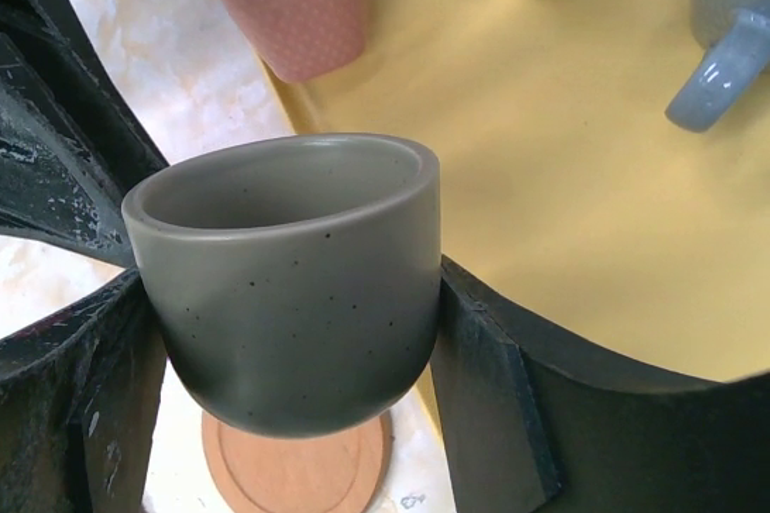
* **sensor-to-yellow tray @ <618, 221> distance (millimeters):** 213
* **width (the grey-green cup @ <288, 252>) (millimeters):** 58
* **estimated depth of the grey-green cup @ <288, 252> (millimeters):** 91
